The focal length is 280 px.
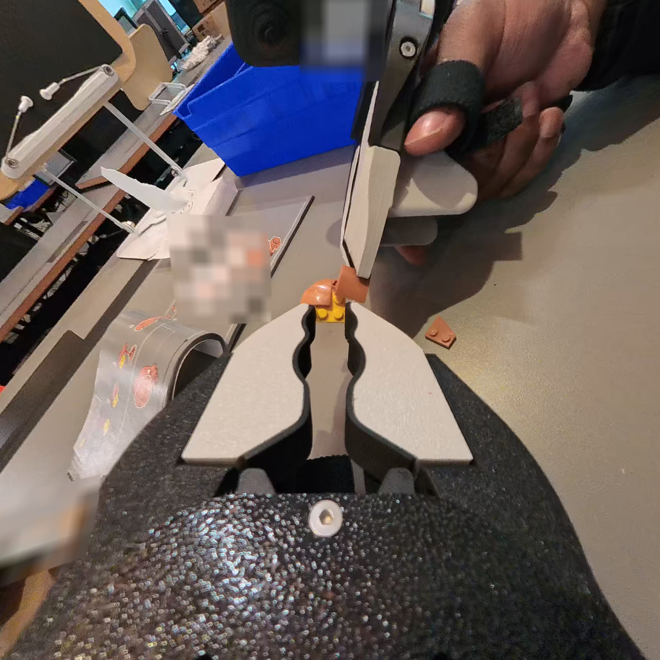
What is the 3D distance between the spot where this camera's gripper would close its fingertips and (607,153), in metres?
0.203

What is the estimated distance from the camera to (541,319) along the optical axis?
14.6cm

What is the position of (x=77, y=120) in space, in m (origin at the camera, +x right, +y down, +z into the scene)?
(-0.364, -0.302, 0.399)

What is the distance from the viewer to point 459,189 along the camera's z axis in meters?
0.134

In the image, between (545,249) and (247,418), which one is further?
(545,249)

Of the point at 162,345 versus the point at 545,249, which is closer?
the point at 545,249

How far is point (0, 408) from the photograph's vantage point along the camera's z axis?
40.8 centimetres

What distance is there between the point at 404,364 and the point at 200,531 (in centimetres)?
6.7

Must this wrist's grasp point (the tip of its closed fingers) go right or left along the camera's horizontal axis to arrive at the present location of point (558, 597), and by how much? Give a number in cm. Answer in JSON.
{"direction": "right", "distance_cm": 3.5}

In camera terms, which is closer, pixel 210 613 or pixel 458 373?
pixel 210 613

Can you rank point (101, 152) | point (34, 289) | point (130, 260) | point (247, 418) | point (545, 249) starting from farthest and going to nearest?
1. point (101, 152)
2. point (34, 289)
3. point (130, 260)
4. point (545, 249)
5. point (247, 418)

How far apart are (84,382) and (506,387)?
43.2cm

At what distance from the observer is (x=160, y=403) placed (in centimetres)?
20.8

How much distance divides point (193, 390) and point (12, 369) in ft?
5.969

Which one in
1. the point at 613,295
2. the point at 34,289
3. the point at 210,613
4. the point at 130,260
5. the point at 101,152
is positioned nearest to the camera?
the point at 210,613

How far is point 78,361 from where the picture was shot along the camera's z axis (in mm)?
368

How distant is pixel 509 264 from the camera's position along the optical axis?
0.552 ft

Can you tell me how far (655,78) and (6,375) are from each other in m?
1.993

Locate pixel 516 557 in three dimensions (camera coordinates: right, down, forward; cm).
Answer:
(3.0, 3.7, 4.5)

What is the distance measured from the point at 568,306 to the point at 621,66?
149mm

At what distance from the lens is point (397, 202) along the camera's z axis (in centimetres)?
12.9

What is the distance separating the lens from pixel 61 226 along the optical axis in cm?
160.1

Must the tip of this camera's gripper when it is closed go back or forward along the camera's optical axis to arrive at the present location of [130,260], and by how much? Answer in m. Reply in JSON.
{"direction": "forward", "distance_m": 0.318}

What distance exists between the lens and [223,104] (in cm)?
31.0

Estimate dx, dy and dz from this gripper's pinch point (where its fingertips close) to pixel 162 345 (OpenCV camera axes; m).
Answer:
(-0.134, 0.024, 0.080)

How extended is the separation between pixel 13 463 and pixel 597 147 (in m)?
0.615

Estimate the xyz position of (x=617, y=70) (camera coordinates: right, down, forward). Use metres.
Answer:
(0.168, -0.152, 0.162)
